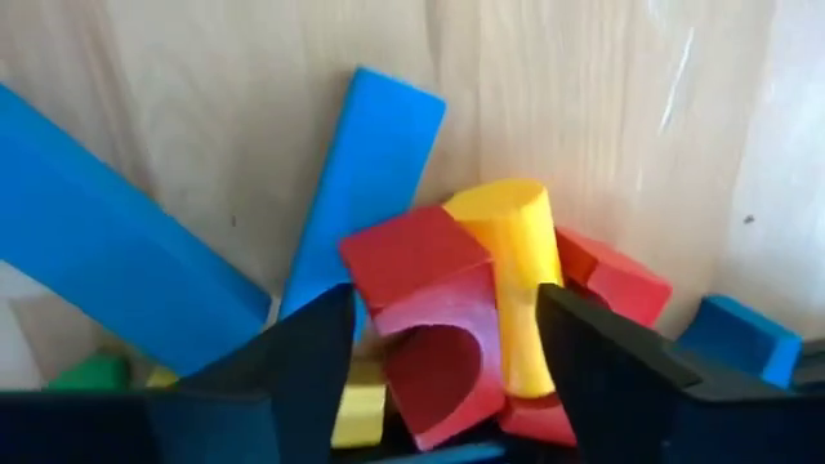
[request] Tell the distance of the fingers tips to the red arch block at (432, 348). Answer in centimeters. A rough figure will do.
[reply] 3 cm.
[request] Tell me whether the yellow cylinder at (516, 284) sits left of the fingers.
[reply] No.
